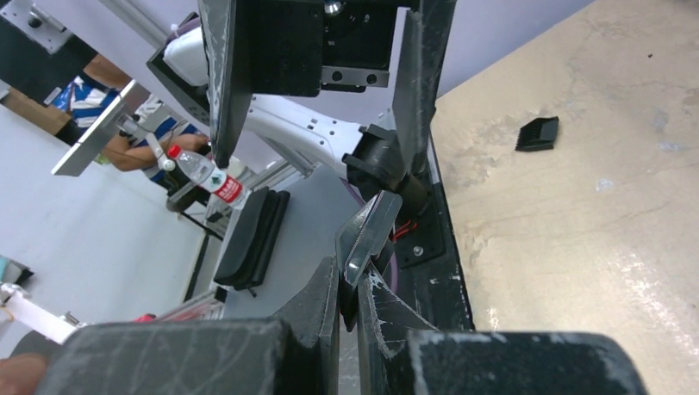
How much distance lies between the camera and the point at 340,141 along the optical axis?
486 mm

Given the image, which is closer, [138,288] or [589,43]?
[589,43]

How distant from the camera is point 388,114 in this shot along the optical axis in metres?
0.783

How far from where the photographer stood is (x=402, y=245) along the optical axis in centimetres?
53.8

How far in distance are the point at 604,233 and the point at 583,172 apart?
0.281ft

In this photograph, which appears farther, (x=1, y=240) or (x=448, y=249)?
(x=1, y=240)

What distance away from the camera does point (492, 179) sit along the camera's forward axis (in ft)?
1.680

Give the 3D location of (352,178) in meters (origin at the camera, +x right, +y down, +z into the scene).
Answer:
(0.005, -0.025, 0.491)

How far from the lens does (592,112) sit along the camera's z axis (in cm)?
46.5

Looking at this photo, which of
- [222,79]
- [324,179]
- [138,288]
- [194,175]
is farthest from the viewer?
[138,288]

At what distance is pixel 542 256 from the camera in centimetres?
40.3

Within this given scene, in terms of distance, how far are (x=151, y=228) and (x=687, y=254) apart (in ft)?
9.232

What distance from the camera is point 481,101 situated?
0.621 metres

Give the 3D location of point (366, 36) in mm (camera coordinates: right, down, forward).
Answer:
(9, -88, 206)

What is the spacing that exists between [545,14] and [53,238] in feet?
8.432

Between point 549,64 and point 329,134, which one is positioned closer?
point 329,134

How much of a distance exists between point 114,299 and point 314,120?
231.9cm

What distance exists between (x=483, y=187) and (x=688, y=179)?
215 millimetres

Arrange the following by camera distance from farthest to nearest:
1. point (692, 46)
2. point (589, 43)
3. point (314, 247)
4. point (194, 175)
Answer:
point (194, 175)
point (314, 247)
point (589, 43)
point (692, 46)

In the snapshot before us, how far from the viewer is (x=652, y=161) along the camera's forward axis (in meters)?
0.382

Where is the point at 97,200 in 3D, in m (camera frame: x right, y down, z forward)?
(-1.600, 0.017, 2.385)

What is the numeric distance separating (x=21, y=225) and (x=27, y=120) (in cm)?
67.6

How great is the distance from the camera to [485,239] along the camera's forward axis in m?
0.464
